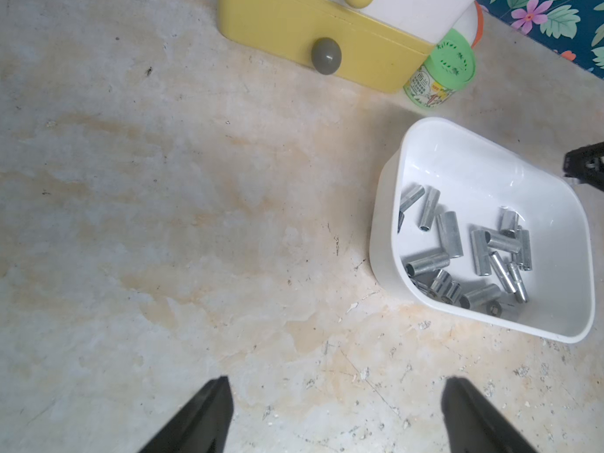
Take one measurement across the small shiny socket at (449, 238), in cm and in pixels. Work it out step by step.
True span ~ 4.7 cm
Endpoints: (444, 212), (453, 258)
Apparent span = sqrt((453 - 444)**2 + (258 - 212)**2) = 47 px
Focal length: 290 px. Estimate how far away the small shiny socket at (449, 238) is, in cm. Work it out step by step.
Distance = focal length * true span / apparent span = 290 * 4.7 / 47 = 29.0 cm
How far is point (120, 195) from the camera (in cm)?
22.0
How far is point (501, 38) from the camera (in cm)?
46.5
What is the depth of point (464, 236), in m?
0.338
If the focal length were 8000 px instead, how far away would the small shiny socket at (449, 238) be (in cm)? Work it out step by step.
Distance = focal length * true span / apparent span = 8000 * 4.7 / 47 = 800.0 cm
